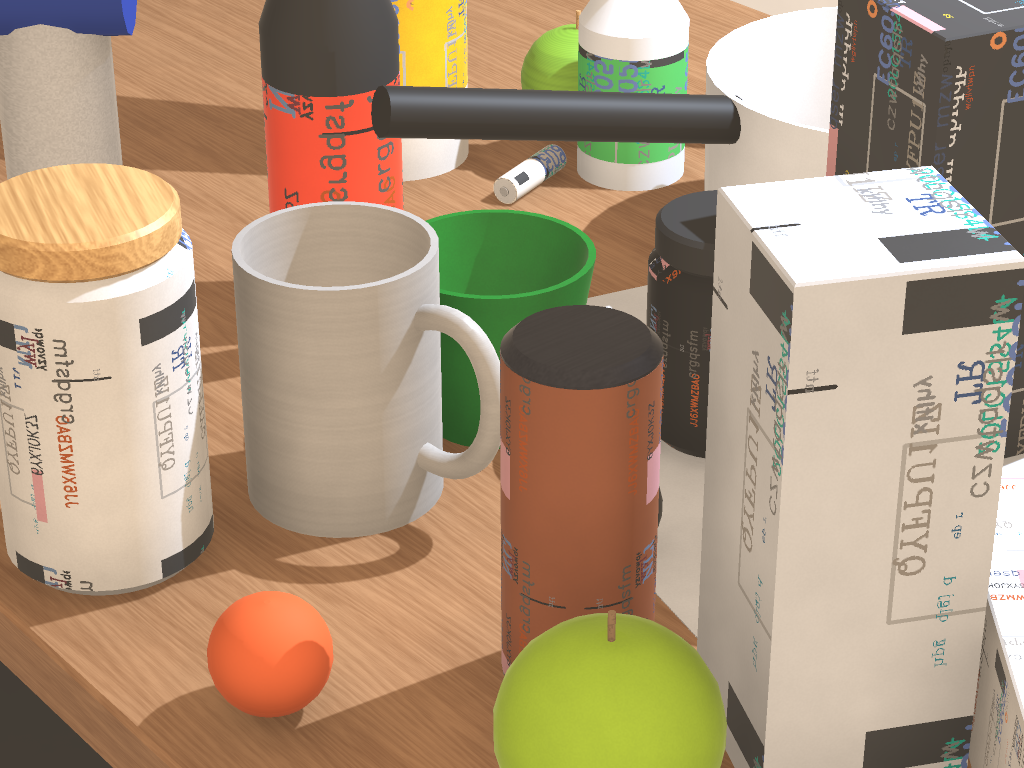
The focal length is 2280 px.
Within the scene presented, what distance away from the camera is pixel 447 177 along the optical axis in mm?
1180

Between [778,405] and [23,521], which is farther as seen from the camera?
[23,521]

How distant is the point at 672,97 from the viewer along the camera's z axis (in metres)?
1.01

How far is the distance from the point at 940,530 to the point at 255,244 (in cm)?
31.1

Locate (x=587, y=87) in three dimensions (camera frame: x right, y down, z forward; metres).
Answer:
(0.038, -0.149, 1.150)

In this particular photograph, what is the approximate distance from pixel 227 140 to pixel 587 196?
20.4 centimetres

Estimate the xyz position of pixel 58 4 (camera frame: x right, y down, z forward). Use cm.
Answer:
(-17.2, -14.4, 86.9)

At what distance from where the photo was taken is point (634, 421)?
2.394 ft

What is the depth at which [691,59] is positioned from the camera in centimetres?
132.7

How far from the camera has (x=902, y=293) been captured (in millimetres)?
651

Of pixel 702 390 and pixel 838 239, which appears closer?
pixel 838 239

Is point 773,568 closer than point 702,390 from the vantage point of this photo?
Yes

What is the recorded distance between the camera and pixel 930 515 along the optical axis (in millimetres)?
692

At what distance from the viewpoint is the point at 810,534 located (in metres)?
0.69

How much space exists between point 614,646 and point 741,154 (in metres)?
0.38

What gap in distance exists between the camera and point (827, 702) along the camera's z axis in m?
0.72

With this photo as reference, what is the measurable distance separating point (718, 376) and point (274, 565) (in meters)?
0.22
